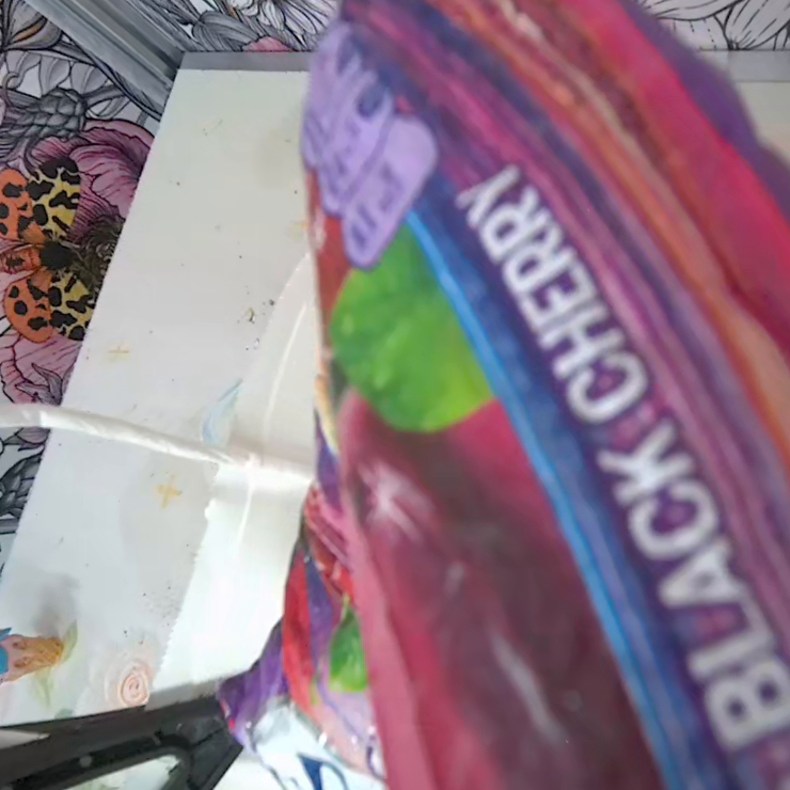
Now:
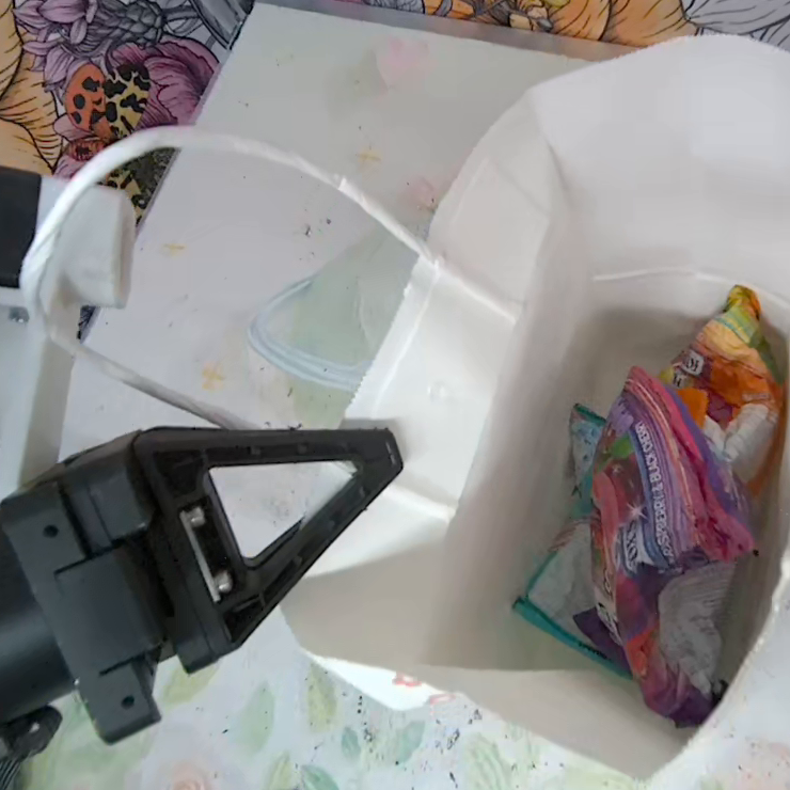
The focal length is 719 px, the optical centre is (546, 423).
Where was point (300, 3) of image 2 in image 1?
[226, 62]
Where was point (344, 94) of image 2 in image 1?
[276, 157]
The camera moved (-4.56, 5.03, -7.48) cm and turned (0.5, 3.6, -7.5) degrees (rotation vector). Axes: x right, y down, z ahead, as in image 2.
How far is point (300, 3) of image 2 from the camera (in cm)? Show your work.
Match in image 1: (226, 62)
Lens distortion: small, but non-square pixels can throw off triangulation
Depth ≈ 70.2 cm
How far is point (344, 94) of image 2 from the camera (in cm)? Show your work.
Match in image 1: (276, 157)
Lens distortion: small, but non-square pixels can throw off triangulation
Depth ≈ 64.5 cm
